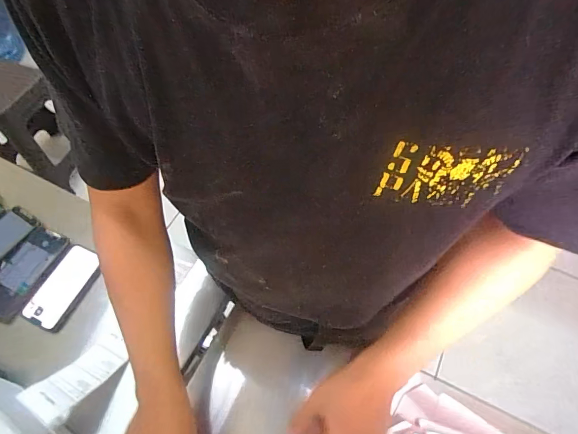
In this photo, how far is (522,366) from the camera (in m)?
1.471

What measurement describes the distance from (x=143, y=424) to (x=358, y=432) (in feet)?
0.768

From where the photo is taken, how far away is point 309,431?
419 millimetres

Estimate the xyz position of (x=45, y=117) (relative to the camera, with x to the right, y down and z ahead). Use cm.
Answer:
(-113.1, -46.0, 164.4)

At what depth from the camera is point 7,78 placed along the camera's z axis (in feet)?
4.869

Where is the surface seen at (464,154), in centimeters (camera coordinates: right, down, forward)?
(9.2, -3.3, 19.7)

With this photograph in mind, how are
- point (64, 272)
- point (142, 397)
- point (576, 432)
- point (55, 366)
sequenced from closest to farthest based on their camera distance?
point (142, 397) → point (55, 366) → point (64, 272) → point (576, 432)

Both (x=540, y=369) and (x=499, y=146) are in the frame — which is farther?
(x=540, y=369)

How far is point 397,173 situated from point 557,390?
1663 mm

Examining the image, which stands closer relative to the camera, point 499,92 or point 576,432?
point 499,92

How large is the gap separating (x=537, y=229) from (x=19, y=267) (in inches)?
30.22

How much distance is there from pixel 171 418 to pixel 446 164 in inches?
15.52

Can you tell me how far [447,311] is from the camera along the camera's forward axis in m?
0.382

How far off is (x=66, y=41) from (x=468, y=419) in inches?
25.21

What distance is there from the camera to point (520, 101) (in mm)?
175

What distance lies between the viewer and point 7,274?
63.1cm

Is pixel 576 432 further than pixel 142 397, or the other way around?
pixel 576 432

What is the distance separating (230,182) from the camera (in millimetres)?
306

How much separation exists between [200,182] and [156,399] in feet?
0.889

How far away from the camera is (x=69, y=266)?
0.638m

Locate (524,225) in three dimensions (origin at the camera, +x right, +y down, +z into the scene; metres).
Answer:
(0.207, 0.007, 0.336)

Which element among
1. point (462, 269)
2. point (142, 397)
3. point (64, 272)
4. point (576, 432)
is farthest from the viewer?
point (576, 432)

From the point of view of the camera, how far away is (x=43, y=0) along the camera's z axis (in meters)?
0.215
